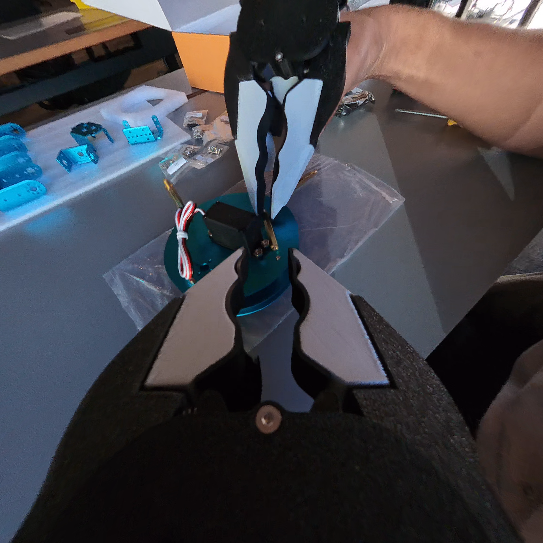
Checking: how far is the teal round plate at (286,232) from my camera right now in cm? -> 19.7
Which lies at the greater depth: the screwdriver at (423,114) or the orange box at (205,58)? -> orange box
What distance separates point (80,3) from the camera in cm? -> 106.8
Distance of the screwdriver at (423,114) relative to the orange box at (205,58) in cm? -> 39.3
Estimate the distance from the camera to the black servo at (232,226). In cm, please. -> 16.6
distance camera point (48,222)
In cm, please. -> 30.4
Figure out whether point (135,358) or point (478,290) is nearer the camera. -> point (135,358)
